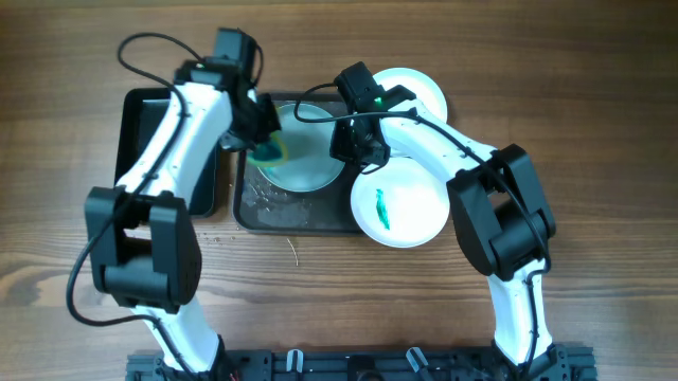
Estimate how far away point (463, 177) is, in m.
0.52
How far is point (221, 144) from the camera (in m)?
0.78
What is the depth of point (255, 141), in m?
0.79
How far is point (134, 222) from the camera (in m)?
0.51
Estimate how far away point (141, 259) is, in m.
0.48
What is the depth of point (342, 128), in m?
0.85
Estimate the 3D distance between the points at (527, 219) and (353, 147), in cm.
36.8
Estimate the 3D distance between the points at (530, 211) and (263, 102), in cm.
44.8
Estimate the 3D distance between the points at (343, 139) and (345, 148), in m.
0.02
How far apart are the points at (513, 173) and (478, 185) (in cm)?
4.3
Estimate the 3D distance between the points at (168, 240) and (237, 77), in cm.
24.7
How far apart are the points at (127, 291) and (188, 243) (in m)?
0.08
